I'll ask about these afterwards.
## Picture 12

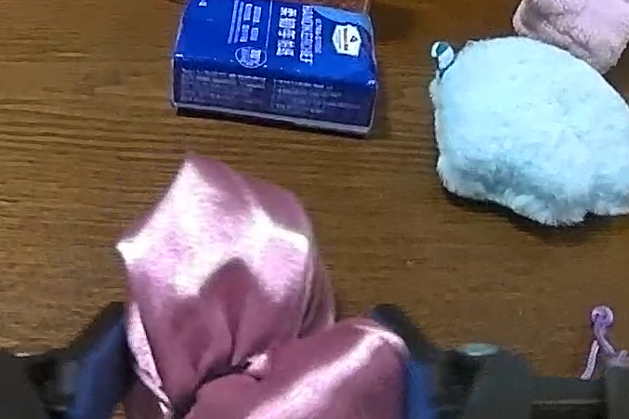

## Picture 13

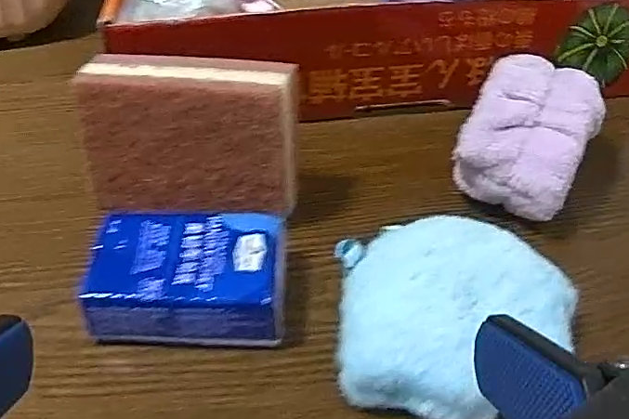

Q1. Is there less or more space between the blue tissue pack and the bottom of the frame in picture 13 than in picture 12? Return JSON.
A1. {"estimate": "less"}

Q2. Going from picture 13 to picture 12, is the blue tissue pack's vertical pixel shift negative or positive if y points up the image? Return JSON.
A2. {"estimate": "positive"}

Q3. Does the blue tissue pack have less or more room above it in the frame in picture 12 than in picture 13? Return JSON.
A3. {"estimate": "less"}

